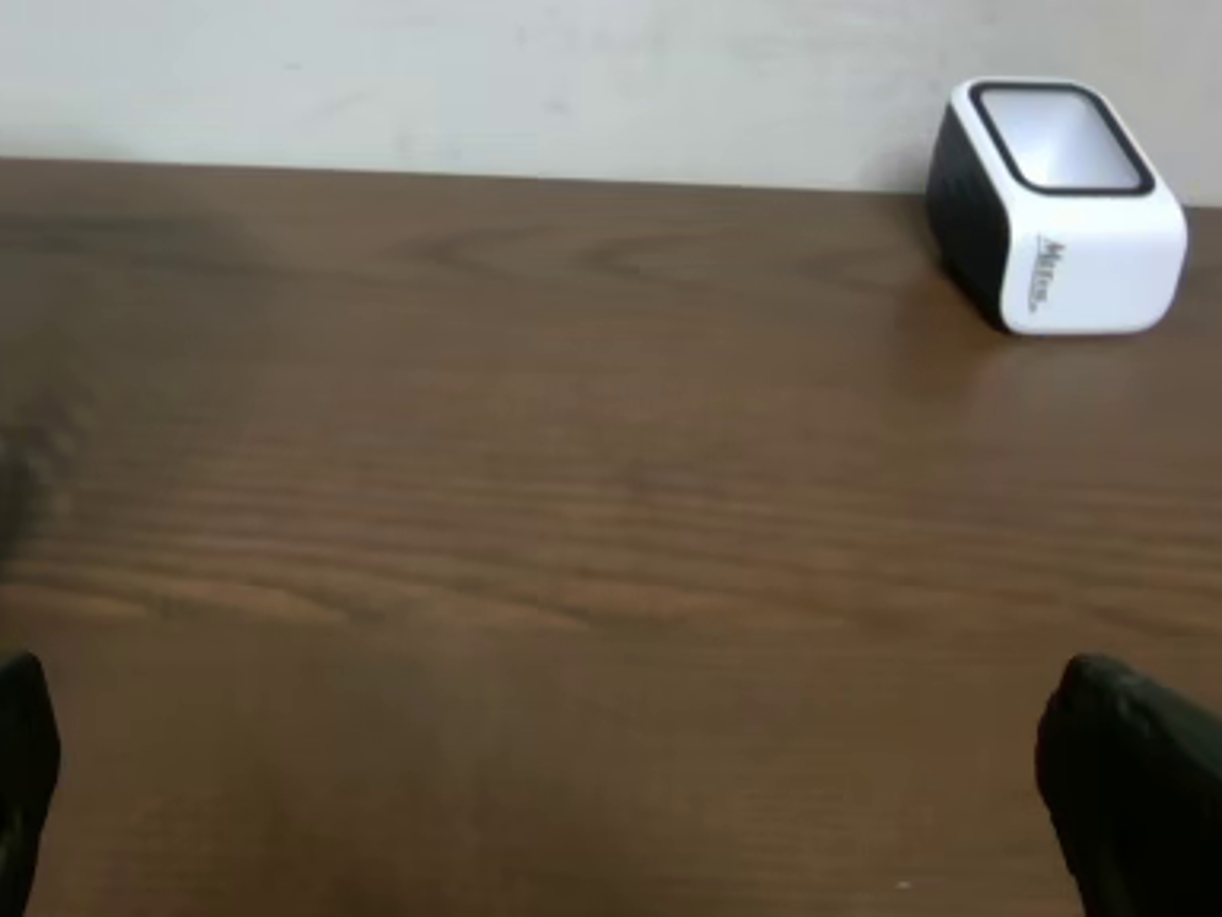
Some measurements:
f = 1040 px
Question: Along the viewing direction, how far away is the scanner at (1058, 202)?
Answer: 0.452 m.

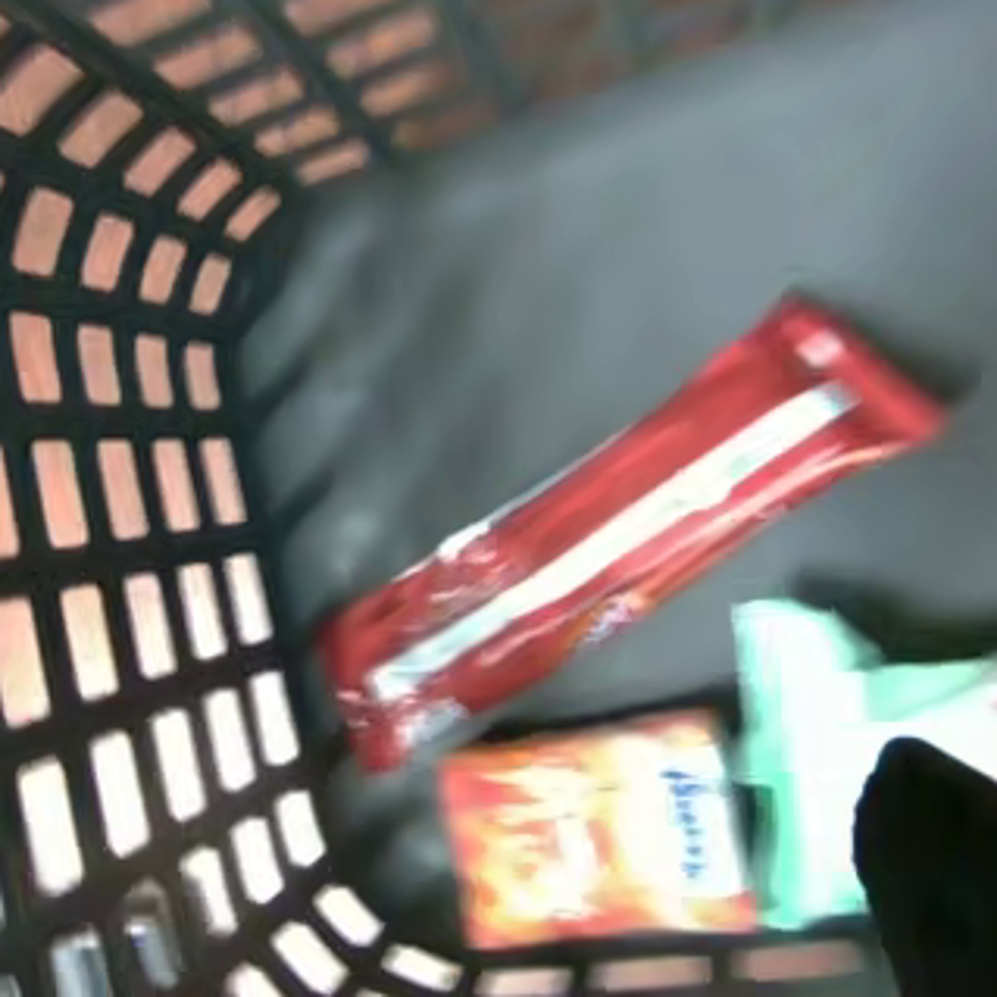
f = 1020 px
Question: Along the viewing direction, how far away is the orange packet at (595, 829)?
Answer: 0.257 m.

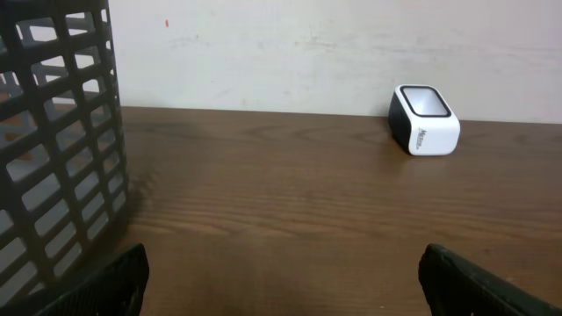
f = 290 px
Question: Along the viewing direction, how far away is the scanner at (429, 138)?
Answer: 0.458 m.

